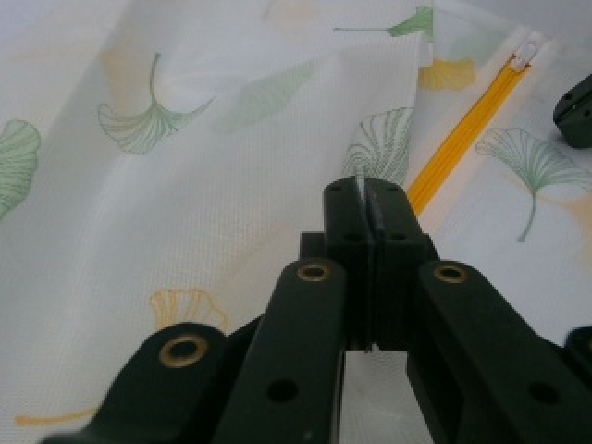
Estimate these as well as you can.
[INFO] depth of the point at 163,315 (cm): 14.3
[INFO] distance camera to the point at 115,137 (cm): 19.0
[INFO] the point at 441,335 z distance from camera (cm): 6.3
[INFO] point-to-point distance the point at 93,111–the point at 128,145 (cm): 3.0
